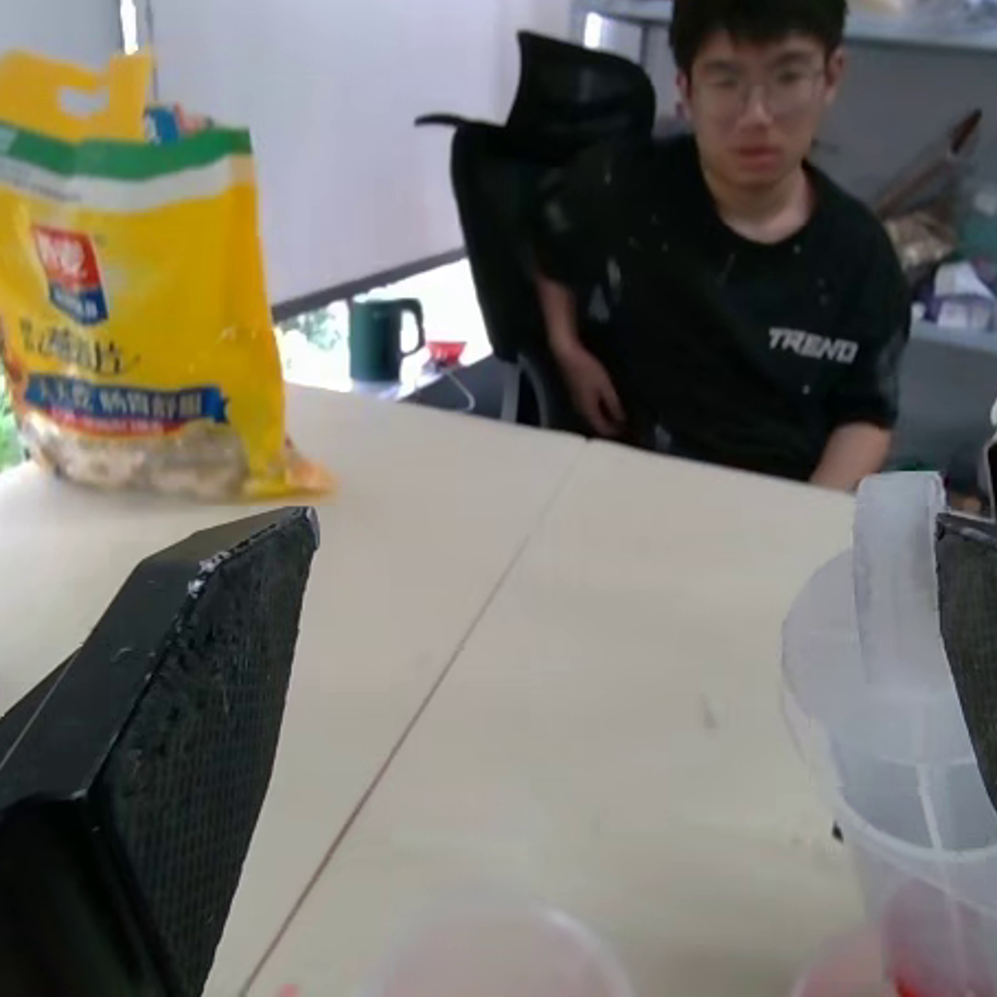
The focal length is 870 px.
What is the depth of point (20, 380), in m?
0.57
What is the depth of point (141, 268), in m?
0.52
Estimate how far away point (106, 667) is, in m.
0.07
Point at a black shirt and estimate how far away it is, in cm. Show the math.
Position in the image: (761, 318)
Opposite edges: (539, 268), (905, 338)
Span in pixels = √((905 − 539)² + (338 − 268)²) = 373 px
True span ≈ 47.9 cm
Distance = focal length × true span / span in pixels = 870 × 47.9 / 373 = 111.7 cm
